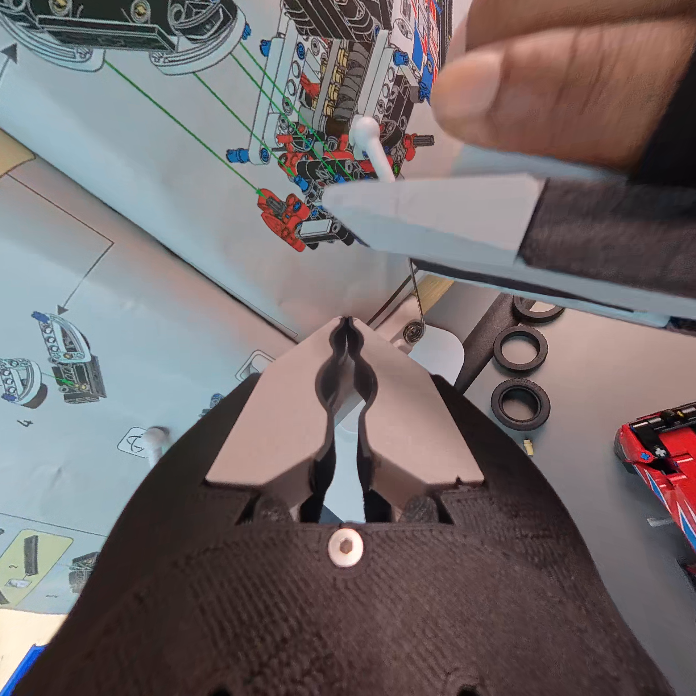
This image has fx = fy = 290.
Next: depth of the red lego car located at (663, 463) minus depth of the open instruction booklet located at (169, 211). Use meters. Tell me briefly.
0.08 m more distance.
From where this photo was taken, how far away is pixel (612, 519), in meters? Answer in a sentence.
The depth is 0.21 m.
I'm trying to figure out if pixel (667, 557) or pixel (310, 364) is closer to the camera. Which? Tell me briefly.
Should be pixel (310, 364).
